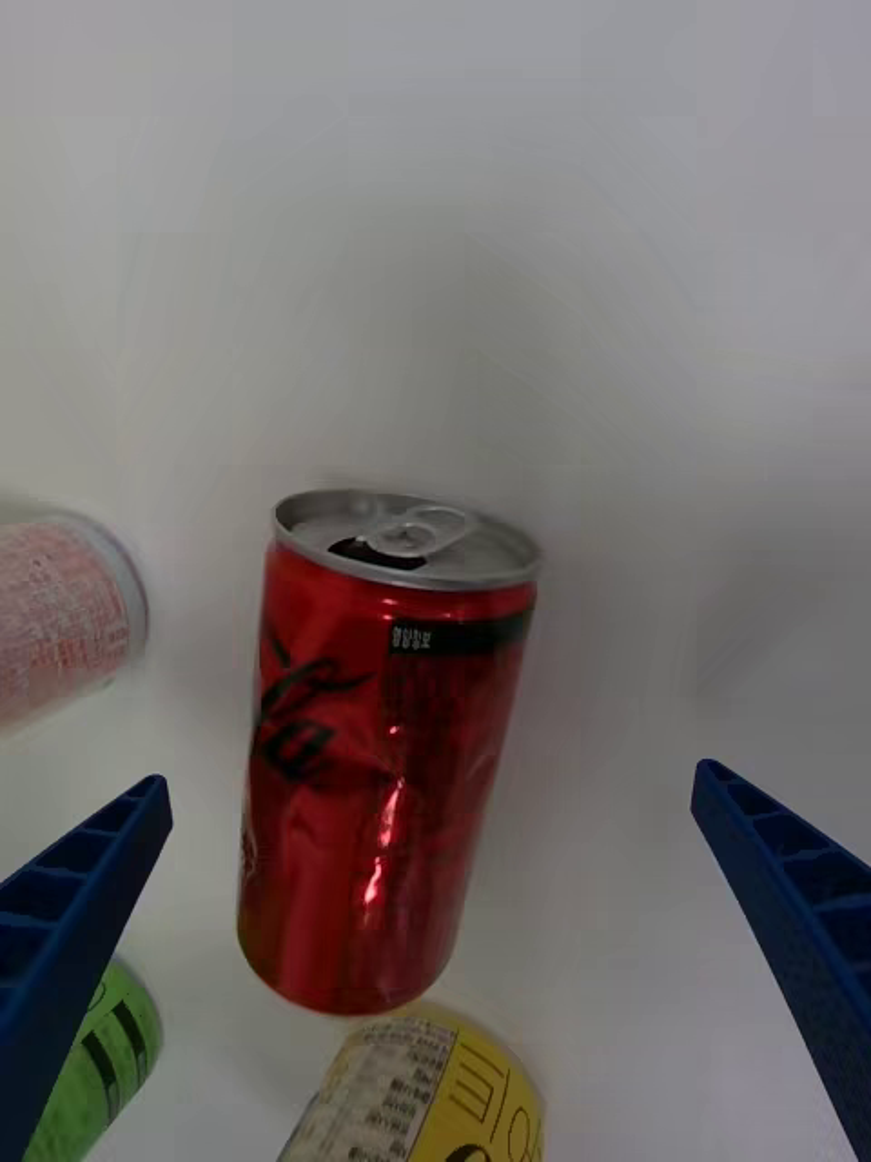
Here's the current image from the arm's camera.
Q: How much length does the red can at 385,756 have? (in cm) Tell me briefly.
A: It measures roughly 11.1cm.
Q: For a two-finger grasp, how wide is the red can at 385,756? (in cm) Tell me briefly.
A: 5.0cm
